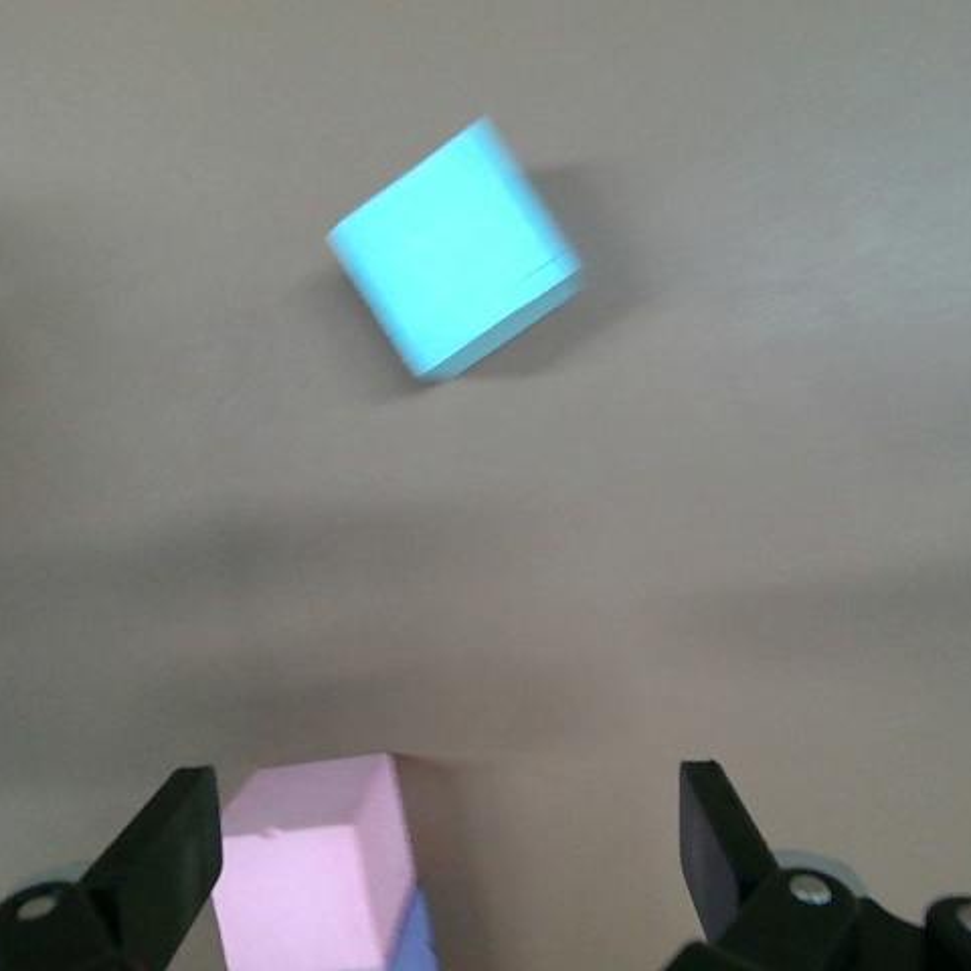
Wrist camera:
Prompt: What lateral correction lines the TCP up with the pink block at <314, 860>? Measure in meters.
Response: Left by 0.055 m.

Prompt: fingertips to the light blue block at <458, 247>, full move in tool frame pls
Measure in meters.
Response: Left by 0.003 m; up by 0.126 m; forward by 0.102 m.

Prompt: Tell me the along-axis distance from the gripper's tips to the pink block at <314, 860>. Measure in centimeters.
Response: 9.9 cm.

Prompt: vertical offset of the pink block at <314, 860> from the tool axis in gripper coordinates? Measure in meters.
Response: Down by 0.082 m.

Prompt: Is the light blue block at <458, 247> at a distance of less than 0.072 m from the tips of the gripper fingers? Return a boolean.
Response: False

